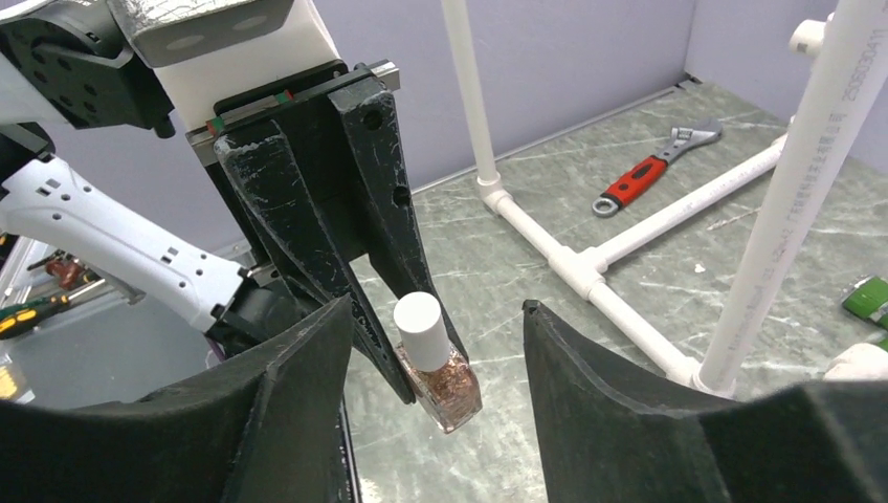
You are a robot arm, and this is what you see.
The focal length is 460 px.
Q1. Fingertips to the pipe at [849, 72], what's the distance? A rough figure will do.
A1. Looks like 19 centimetres.

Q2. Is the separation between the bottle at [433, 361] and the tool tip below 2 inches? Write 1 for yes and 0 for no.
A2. 1

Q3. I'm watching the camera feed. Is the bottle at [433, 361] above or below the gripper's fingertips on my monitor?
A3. In the photo, the bottle at [433, 361] is below the gripper's fingertips.

